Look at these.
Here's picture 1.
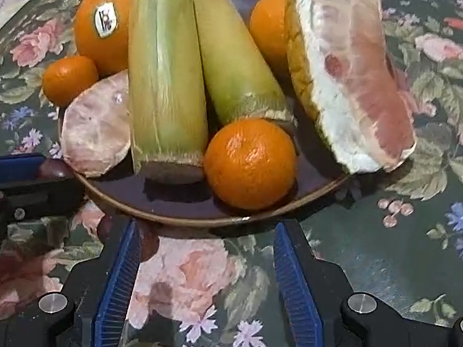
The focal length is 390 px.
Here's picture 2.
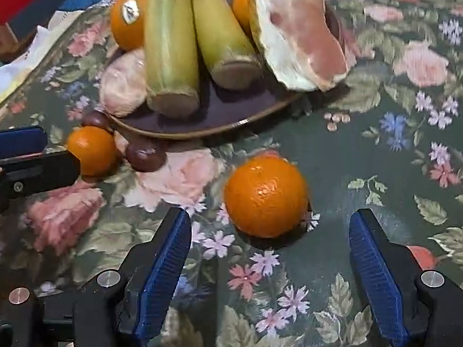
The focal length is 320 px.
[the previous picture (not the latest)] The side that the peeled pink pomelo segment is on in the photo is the left.
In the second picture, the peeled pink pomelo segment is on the right.
